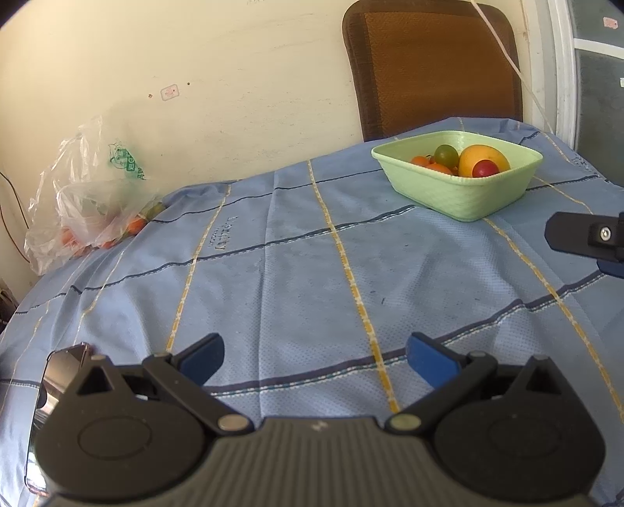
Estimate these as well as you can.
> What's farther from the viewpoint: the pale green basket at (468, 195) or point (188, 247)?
Point (188, 247).
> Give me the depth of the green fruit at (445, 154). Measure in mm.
275 mm.
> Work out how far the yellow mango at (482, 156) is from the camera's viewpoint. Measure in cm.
24.8 cm.
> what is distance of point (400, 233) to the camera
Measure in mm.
269 mm.
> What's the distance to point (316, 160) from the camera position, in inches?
19.4 in.
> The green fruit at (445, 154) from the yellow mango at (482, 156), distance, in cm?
4.1 cm.
